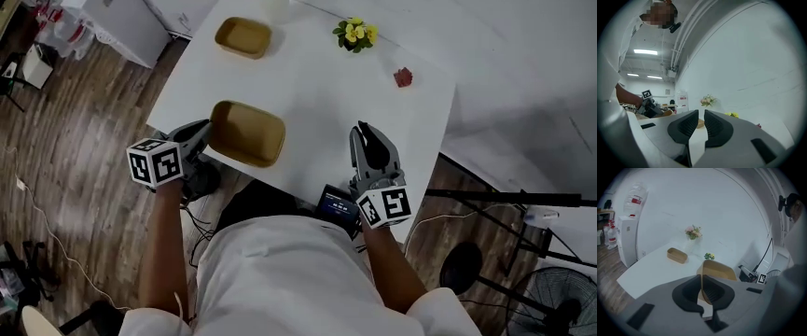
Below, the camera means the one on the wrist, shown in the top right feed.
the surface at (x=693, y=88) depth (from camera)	1.111 meters.
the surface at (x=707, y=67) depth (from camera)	0.774 meters.
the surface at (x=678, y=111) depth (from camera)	1.094 meters.
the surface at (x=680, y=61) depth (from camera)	2.821 meters.
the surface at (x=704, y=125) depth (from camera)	0.414 meters.
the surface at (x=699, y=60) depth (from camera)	1.043 meters.
